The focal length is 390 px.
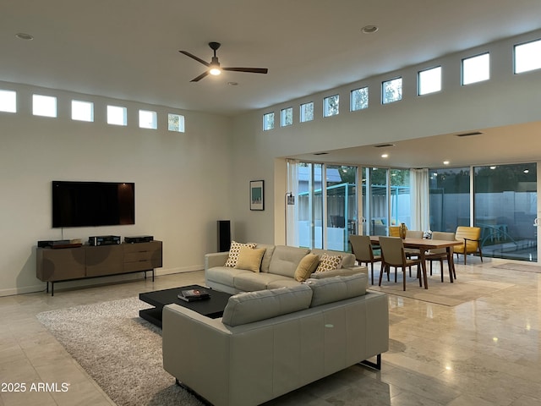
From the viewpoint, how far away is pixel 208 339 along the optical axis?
2625mm

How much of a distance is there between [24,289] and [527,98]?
804 cm

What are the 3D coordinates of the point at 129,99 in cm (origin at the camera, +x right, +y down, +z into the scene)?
(-276, -203, 757)

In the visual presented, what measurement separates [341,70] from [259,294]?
14.1 ft

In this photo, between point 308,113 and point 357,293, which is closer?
point 357,293

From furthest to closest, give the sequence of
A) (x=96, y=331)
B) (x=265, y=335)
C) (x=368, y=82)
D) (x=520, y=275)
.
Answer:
(x=520, y=275) → (x=368, y=82) → (x=96, y=331) → (x=265, y=335)

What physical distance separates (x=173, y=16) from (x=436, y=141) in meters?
4.34

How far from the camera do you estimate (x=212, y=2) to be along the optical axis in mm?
3828

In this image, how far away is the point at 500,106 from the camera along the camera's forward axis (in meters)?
4.89

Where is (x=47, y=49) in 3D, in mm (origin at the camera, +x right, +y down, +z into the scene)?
(-2883, -1986, 5008)

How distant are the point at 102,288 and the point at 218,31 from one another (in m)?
4.93

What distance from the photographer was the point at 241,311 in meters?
2.64

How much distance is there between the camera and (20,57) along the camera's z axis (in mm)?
5297

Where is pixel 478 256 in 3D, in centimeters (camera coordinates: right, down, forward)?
(545, 141, 1016)

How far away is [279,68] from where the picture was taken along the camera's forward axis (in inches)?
229

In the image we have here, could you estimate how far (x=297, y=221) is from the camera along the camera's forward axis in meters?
8.54

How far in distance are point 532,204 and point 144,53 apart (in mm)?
9053

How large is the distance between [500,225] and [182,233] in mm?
7793

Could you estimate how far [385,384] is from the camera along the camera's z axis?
10.4ft

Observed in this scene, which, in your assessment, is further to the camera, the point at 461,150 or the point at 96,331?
the point at 461,150

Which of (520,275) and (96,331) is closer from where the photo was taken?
(96,331)

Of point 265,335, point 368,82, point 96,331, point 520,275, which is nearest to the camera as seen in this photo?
point 265,335

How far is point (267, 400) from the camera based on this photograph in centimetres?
263
